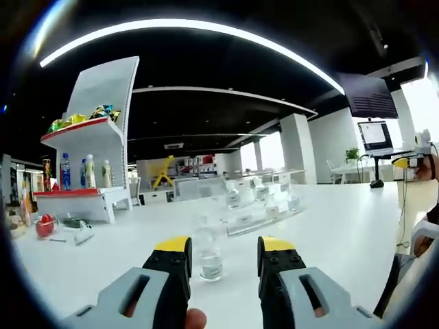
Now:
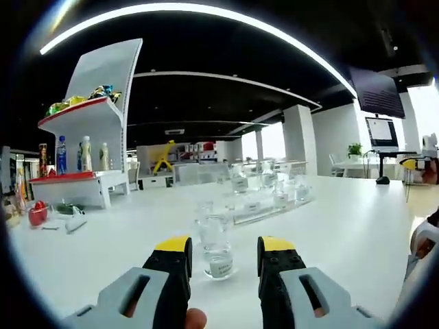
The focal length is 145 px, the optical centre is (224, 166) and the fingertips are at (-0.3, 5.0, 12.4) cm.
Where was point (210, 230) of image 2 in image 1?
[202, 240]
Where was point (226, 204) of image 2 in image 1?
[220, 218]
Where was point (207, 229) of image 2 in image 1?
[200, 240]
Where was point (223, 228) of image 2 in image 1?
[213, 238]
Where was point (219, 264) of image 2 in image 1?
[211, 267]
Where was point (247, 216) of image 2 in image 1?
[241, 227]
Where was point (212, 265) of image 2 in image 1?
[204, 269]
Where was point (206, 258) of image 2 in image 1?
[200, 263]
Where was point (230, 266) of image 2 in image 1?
[219, 269]
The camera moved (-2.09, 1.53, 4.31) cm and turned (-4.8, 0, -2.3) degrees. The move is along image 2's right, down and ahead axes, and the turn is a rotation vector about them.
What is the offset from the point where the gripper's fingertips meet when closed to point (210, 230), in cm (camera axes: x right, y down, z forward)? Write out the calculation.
Same point in image 1: (202, 240)
Lens distortion: too large to triangulate
Depth ≈ 17.0 cm
Right of the camera ≈ -1.8 cm
Down from the camera ≈ 8.0 cm
Offset = (right, down, depth) − fingertips = (-1.8, 8.0, 17.0) − (-0.3, 5.0, 12.4) = (-1.5, 3.0, 4.6) cm
Between the fingers? no
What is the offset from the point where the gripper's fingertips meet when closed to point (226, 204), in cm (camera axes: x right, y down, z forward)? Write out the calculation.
Same point in image 1: (220, 218)
Lens distortion: small
With the camera's turn undone = (220, 218) rotated by (4.8, 0, 2.3) degrees = (218, 204)
Shift in x = 218 − 226 = -8 px, too small to triangulate
Depth ≈ 38.5 cm
Right of the camera = (x − centre x) × depth ÷ focal length = (226 − 224) × 38.5 ÷ 145 = 0.5 cm
Down from the camera = (y − centre y) × depth ÷ focal length = (204 − 166) × 38.5 ÷ 145 = 10.1 cm
Offset = (right, down, depth) − fingertips = (0.5, 10.1, 38.5) − (-0.3, 5.0, 12.4) = (0.8, 5.1, 26.1) cm
Between the fingers? no
